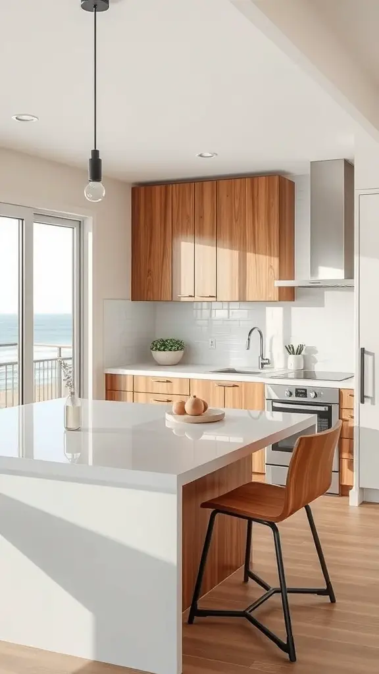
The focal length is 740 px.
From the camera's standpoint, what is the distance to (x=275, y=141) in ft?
16.1

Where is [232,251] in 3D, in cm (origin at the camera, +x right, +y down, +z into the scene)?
(35, -70, 606)

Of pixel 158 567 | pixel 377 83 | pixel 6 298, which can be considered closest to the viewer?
pixel 158 567

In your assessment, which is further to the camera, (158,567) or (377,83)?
(377,83)

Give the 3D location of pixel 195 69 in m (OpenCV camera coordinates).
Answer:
(0.03, -1.27, 3.51)

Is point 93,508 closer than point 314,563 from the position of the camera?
Yes

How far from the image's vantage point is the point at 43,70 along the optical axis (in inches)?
139

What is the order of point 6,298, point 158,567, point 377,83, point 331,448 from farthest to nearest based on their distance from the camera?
point 6,298
point 377,83
point 331,448
point 158,567

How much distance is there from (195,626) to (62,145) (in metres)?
3.25

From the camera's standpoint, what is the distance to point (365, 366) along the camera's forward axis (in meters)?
5.02

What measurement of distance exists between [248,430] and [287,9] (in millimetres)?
1679

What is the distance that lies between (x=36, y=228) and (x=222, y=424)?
111 inches

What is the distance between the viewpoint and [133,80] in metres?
3.68

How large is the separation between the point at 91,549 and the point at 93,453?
1.22 ft

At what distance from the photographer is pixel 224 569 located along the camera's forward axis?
3.73 metres

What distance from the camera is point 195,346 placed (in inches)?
265

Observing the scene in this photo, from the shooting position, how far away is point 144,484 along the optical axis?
2.55 m

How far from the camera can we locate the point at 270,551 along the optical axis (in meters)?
4.13

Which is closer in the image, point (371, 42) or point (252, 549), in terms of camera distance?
point (371, 42)

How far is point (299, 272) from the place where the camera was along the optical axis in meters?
6.12

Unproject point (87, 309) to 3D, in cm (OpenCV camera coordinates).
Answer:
(-83, -23, 605)

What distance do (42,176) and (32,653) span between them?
138 inches

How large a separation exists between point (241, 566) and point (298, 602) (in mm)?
536
